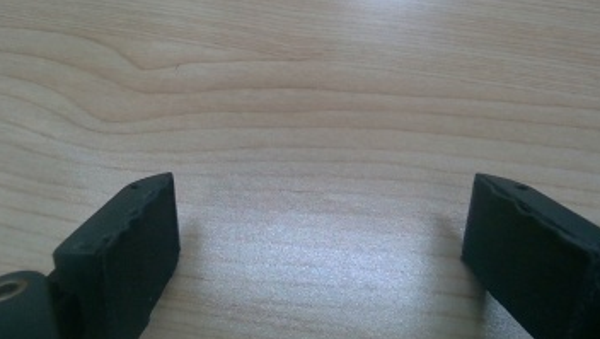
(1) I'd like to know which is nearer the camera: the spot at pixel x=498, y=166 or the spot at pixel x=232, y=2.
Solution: The spot at pixel x=498, y=166
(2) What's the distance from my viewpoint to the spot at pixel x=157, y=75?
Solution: 136 mm
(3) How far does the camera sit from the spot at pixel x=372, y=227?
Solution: 112 mm
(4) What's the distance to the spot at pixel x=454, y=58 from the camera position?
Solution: 145 mm
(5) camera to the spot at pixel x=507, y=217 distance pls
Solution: 77 mm
